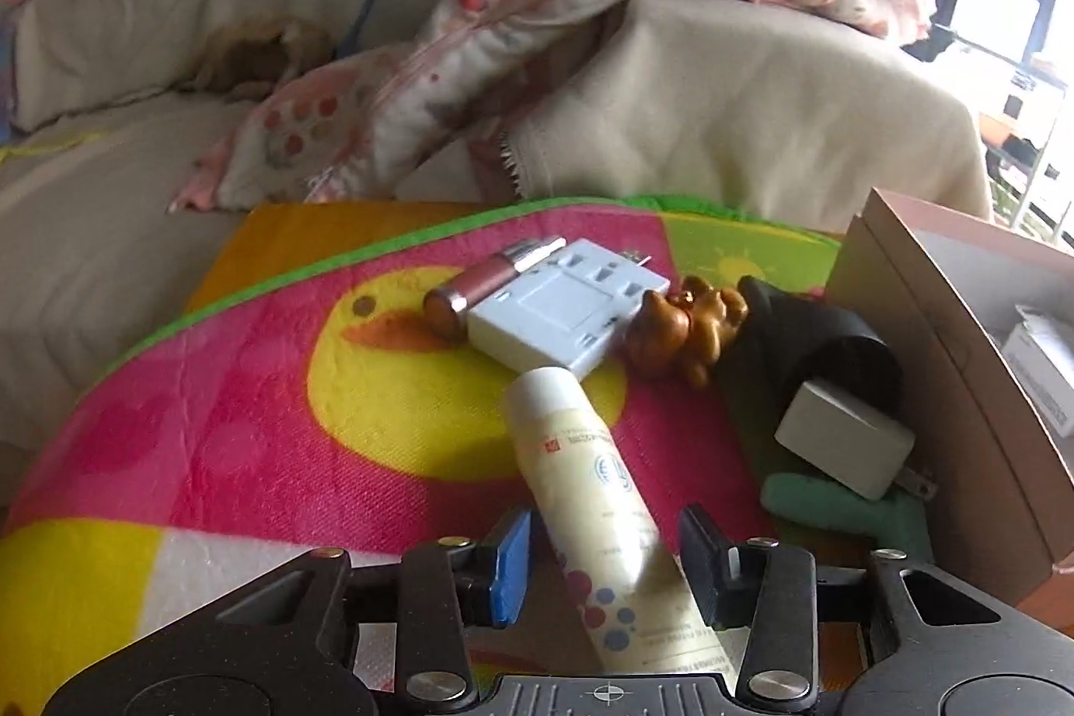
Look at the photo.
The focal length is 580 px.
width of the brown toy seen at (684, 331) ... 3.4 centimeters
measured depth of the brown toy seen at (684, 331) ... 20.9 centimeters
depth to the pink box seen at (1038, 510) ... 12.7 centimeters
